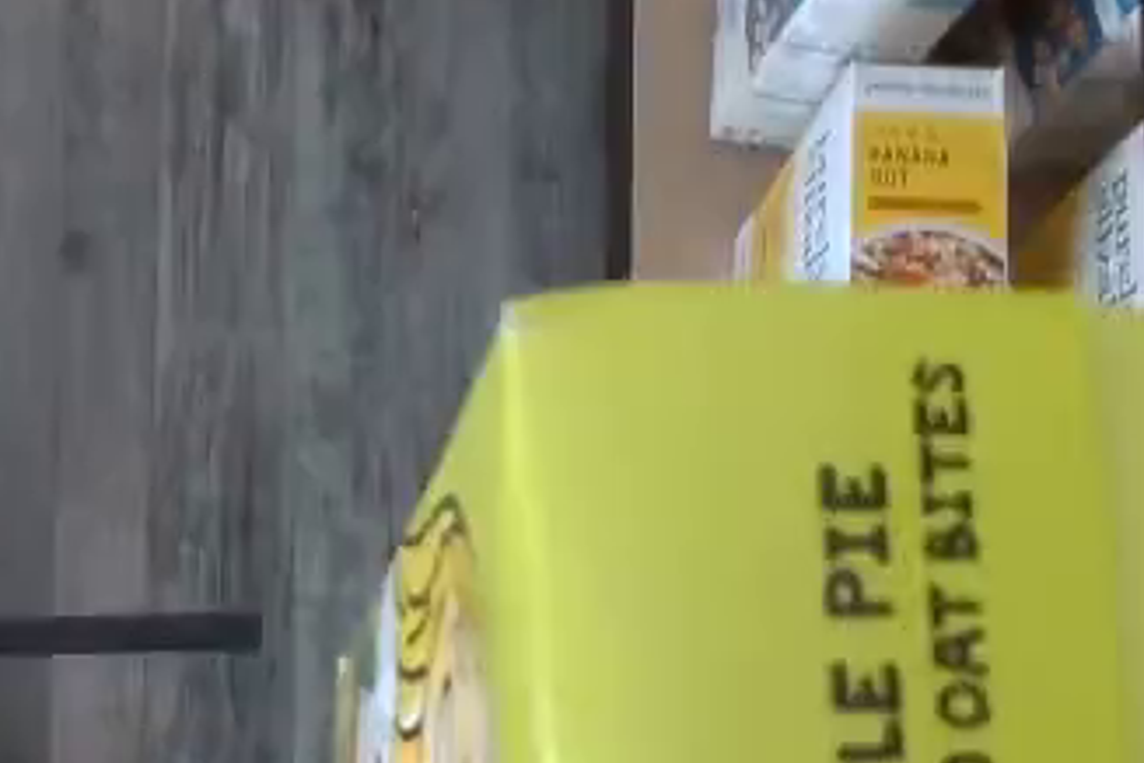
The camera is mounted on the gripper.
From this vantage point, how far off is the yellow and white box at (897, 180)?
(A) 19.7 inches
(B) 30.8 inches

(B)

